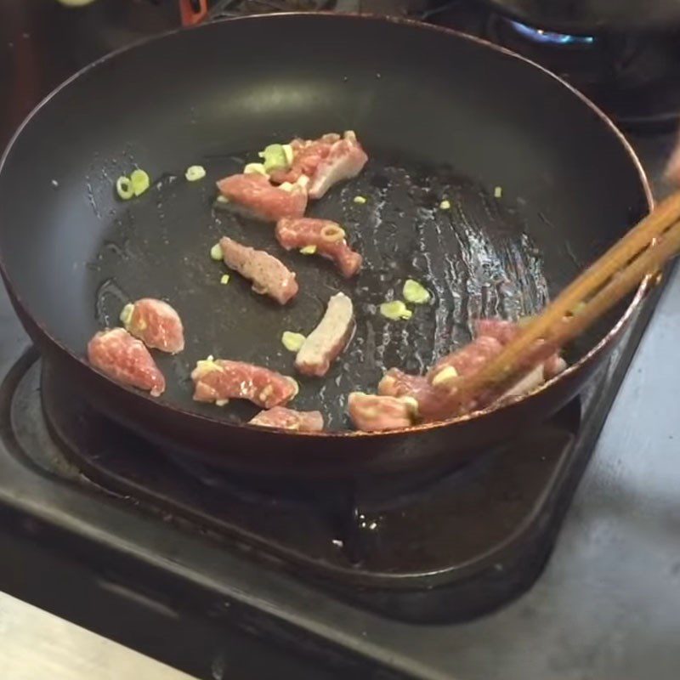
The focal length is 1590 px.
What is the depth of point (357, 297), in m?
0.763
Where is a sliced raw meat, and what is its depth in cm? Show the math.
Position in the image: (240, 383)
Endpoints: (191, 376), (297, 391)
Apparent span = √((297 − 191)² + (391 − 376)²) = 107 px
Actual span ≈ 4.7 cm
Distance = focal length × actual span / apparent span = 1590 × 4.7 / 107 = 69.8 cm
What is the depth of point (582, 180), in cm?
79.9
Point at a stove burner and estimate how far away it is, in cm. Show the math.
Position in the image: (339, 516)
Endpoints: (25, 448), (552, 541)
Apparent span = √((552 − 25)² + (541 − 448)²) = 535 px
Actual span ≈ 22.6 cm
Distance = focal length × actual span / apparent span = 1590 × 22.6 / 535 = 67.2 cm
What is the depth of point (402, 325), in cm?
74.6
